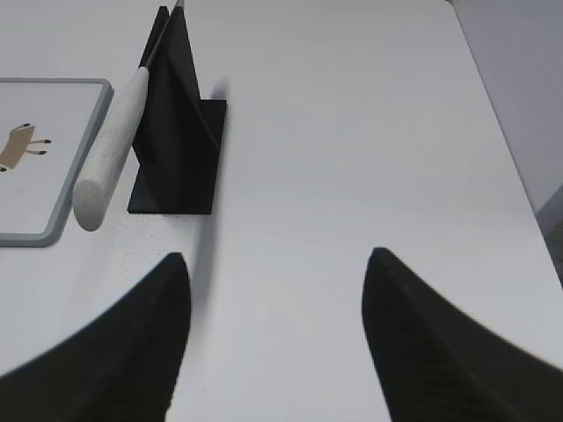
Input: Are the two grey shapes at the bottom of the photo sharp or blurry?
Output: They are blurry and out of focus.
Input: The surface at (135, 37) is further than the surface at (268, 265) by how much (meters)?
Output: Depth difference is 0.186 meters.
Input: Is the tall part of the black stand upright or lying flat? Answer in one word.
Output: Upright
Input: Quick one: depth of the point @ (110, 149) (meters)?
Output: Looks like 0.259 meters.
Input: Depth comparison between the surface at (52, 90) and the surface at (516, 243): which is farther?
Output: Looks like the surface at (52, 90).
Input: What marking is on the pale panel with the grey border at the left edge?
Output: a brown shape with small marks
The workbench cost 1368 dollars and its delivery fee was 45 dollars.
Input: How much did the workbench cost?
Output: 1368 dollars
